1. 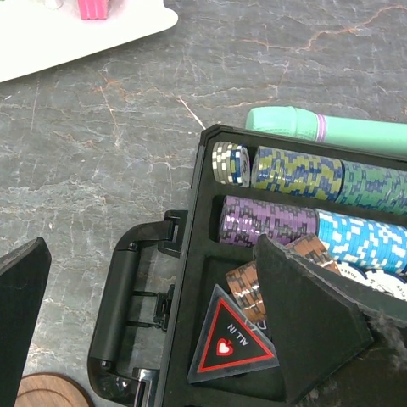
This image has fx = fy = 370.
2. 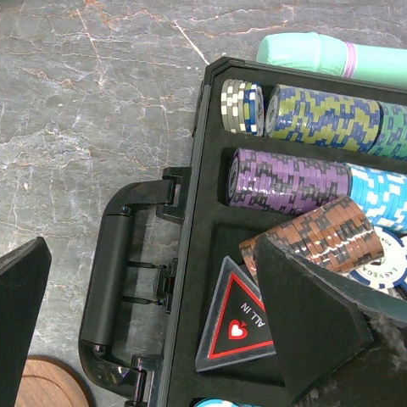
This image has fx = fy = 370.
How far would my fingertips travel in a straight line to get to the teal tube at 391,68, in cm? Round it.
26 cm

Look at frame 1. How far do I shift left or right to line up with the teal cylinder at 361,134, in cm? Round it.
right: 20 cm

